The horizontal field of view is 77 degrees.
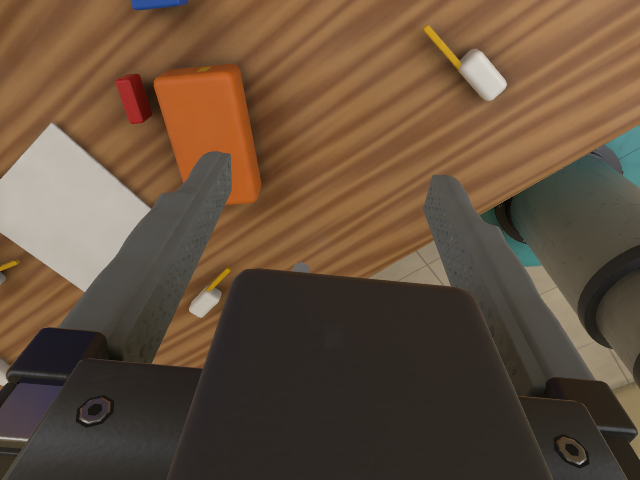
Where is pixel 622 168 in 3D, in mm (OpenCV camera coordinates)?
(474, -112, 636)

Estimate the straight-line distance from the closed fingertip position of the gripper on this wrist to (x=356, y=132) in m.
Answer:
0.13

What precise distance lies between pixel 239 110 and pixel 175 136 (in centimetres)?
4.6

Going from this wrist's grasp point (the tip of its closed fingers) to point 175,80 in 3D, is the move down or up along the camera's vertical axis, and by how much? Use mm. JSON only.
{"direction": "up", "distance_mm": 72}

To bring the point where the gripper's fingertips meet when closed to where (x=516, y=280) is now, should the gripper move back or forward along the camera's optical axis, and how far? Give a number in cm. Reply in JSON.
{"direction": "back", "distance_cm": 5.9}

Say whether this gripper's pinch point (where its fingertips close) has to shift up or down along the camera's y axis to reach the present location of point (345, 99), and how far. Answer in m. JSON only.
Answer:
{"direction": "up", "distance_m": 0.072}

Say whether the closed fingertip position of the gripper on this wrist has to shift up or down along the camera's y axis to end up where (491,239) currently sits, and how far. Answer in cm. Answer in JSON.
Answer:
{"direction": "down", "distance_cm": 2.4}

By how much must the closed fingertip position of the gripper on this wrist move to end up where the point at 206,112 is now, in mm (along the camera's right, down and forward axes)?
(-75, -56, 86)

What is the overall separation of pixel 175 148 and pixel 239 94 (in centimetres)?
5.5

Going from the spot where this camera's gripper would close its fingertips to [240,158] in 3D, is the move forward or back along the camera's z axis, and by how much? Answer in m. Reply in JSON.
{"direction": "forward", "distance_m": 0.102}

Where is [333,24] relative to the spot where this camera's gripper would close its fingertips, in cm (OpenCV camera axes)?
(0.4, -10.9, 8.3)

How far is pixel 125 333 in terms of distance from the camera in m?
0.08

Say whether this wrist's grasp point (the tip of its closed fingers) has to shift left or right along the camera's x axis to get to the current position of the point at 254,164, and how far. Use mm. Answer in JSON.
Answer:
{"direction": "left", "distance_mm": 51}

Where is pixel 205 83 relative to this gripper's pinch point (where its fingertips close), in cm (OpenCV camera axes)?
(-7.3, -7.0, 7.6)

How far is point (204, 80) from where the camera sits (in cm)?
24.2

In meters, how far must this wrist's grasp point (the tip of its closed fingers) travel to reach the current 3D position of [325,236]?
0.17

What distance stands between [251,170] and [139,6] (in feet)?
0.36

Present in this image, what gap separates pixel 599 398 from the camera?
77 millimetres

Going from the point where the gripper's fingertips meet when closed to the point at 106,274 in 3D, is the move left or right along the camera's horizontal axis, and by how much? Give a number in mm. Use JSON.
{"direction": "left", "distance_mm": 54}

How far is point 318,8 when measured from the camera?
246mm
